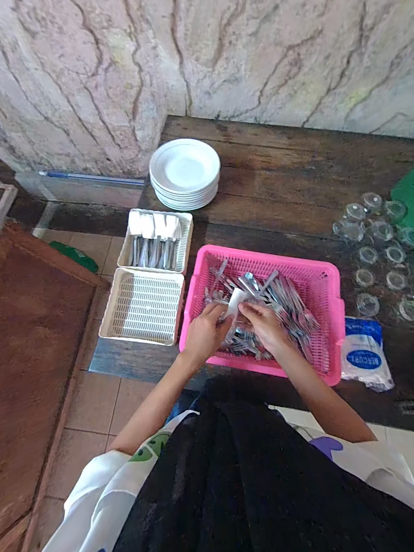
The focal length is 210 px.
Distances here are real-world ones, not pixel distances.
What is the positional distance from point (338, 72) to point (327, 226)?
1.767ft

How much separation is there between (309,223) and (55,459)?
154.2cm

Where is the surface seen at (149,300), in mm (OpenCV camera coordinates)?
(-186, 79, 686)

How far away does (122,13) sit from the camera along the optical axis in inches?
27.54

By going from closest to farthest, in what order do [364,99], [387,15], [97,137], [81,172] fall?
[387,15]
[364,99]
[97,137]
[81,172]

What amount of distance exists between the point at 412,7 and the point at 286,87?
348 millimetres

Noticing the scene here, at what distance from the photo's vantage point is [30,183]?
1.513 metres

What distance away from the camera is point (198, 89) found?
2.872 feet

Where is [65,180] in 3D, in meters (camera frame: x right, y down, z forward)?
(-0.999, -0.675, 1.504)

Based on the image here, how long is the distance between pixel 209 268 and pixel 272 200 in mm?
372

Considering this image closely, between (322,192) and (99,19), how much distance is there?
0.974 m

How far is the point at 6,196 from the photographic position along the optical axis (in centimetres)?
69.6

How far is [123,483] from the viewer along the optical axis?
7.91 inches

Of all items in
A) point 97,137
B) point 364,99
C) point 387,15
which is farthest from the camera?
point 97,137

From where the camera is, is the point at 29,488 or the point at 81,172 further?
the point at 81,172

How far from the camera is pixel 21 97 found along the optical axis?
1018mm

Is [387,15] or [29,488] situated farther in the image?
[29,488]

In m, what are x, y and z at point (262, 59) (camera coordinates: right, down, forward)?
(0.195, -0.763, 0.751)

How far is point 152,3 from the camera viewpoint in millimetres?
663

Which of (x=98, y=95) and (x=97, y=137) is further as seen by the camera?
(x=97, y=137)

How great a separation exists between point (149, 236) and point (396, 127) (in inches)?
43.64

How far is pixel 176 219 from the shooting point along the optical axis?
0.713 m

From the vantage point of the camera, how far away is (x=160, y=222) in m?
0.703
